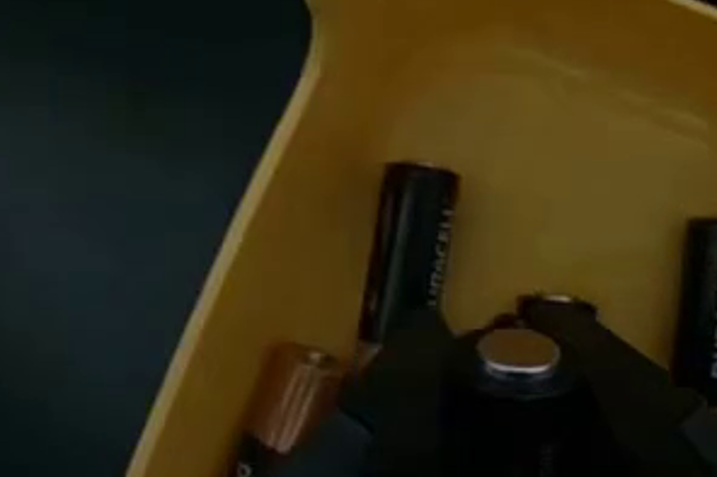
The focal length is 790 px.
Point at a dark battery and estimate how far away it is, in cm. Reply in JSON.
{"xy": [410, 250], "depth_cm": 13.2}
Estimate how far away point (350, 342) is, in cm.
14.3
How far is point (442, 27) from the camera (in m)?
0.130
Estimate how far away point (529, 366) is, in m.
0.084
